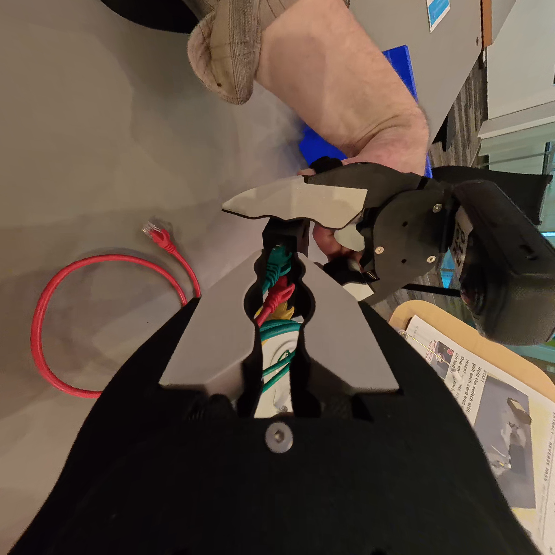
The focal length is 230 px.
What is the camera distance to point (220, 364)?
6.9cm

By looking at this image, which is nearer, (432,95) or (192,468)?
(192,468)

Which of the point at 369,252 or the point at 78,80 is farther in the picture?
the point at 78,80

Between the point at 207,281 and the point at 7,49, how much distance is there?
243mm

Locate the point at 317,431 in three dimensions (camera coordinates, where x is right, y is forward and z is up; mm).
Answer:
(9, 51, -34)

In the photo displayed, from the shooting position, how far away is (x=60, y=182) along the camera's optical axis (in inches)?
7.91

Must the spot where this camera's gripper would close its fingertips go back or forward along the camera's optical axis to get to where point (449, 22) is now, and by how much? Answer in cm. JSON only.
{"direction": "forward", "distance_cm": 69.6}

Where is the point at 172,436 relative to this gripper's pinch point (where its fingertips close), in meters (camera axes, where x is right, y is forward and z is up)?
(-0.023, -0.103, -0.049)

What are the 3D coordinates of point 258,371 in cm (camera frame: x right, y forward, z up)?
(-0.6, 7.9, -3.2)

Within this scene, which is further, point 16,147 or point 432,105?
point 432,105

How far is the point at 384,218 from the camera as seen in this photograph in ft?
0.50

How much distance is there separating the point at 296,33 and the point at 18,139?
0.23 meters

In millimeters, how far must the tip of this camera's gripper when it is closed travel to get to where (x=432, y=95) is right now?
1082

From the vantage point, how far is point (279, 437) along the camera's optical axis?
52mm

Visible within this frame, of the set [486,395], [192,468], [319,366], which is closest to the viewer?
[192,468]

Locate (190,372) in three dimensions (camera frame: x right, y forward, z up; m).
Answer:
(-0.025, 0.067, -0.027)

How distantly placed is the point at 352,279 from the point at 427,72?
101.2 centimetres

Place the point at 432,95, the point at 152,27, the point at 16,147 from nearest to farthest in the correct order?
the point at 16,147 → the point at 152,27 → the point at 432,95

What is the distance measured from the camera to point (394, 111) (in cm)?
19.2

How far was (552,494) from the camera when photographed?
257 millimetres

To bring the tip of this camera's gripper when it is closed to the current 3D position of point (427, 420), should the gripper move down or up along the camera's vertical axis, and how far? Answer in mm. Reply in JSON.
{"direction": "down", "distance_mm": 50}

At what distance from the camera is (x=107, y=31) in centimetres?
20.9

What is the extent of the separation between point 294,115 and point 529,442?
52.6 centimetres

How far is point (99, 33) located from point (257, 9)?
14.6 cm

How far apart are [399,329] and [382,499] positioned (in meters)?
0.29

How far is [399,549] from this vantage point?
3.7 cm

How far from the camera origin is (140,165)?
0.779ft
